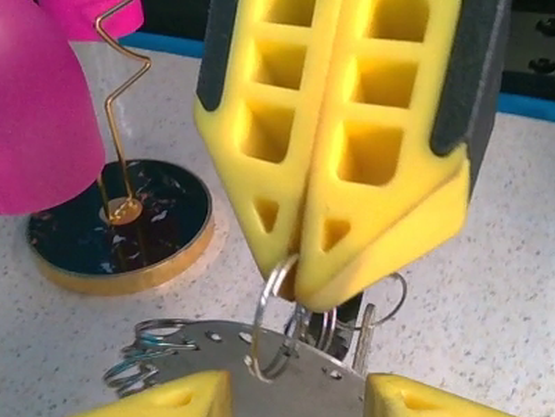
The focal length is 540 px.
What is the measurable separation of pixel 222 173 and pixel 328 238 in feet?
0.07

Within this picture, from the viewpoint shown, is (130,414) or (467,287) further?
(467,287)

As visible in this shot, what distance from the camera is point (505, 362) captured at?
1.204 feet

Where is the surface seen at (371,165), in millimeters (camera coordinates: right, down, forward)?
(17, -8, 97)

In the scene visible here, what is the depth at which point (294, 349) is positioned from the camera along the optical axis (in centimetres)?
10.5

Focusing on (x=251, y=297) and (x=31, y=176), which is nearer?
(x=31, y=176)

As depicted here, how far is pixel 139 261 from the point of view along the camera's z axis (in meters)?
0.42

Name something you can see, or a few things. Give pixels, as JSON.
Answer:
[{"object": "gold wire rack", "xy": [122, 227]}, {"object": "keyring", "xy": [274, 323]}]

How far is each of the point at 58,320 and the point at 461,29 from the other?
1.264ft

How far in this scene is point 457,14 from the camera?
0.271ft

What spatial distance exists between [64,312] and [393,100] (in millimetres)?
373

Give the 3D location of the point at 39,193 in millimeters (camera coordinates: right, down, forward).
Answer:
(-121, -8, 275)

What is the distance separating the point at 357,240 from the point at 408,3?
1.60 inches

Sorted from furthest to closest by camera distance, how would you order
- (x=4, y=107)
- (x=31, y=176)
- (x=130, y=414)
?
(x=31, y=176)
(x=4, y=107)
(x=130, y=414)

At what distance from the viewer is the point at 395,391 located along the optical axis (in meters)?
0.08

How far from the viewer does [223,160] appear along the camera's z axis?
0.322 feet

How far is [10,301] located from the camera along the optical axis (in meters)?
0.41

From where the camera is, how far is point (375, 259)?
3.65 inches
